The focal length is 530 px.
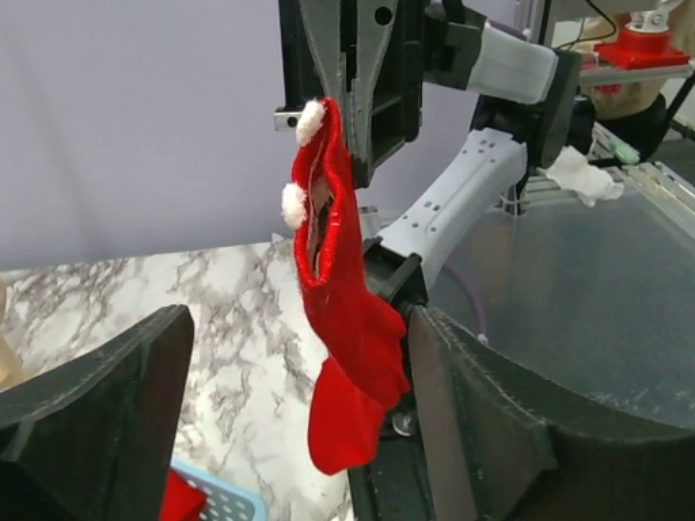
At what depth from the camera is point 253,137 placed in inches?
28.98

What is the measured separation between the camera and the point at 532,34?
2.233 feet

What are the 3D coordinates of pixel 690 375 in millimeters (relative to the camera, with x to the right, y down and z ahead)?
(358, 120, 570)

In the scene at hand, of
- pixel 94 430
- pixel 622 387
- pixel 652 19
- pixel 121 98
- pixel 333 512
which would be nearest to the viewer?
pixel 94 430

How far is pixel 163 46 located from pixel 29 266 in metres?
0.410

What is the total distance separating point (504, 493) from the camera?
0.076 m

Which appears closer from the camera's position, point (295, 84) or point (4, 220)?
point (295, 84)

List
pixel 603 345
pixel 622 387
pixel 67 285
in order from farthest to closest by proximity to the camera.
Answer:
pixel 67 285, pixel 603 345, pixel 622 387

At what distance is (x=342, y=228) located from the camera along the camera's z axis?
0.513 feet

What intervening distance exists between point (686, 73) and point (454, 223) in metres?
1.079

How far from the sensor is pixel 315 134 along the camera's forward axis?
17.0 cm

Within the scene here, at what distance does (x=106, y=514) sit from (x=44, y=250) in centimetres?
81.6

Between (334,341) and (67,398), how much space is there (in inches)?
3.85

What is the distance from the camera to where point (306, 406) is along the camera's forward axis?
0.554m

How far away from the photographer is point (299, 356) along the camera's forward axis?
610 millimetres

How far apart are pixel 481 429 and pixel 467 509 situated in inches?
0.73

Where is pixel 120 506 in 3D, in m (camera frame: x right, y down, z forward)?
(-0.042, 0.045, 0.095)

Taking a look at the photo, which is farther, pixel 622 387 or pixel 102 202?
pixel 102 202

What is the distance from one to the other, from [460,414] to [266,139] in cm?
68.5

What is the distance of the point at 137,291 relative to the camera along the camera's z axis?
709 millimetres

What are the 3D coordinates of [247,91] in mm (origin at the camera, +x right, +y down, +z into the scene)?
(-133, -224, 696)

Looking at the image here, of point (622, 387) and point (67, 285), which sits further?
point (67, 285)

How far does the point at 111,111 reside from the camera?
0.682 m
